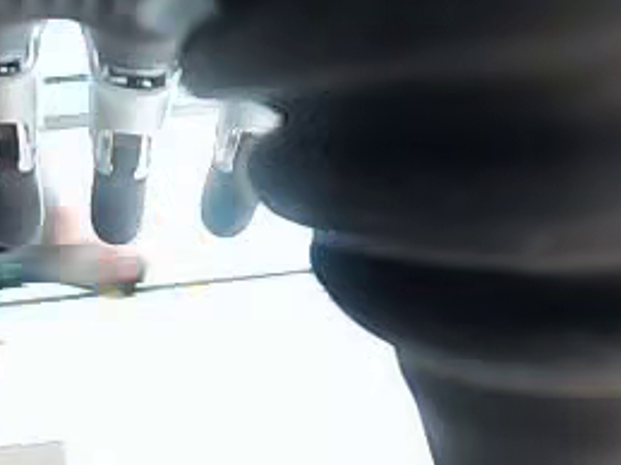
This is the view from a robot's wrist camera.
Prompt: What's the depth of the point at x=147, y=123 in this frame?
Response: 16.7cm

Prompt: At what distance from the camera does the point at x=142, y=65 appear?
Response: 14.8cm

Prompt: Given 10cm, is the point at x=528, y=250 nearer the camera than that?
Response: Yes

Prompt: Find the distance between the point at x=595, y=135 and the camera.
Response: 5.0cm

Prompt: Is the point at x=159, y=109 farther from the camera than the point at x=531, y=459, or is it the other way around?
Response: The point at x=159, y=109

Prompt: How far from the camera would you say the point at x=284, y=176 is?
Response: 6.2cm

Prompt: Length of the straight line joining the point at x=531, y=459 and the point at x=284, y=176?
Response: 3.5cm

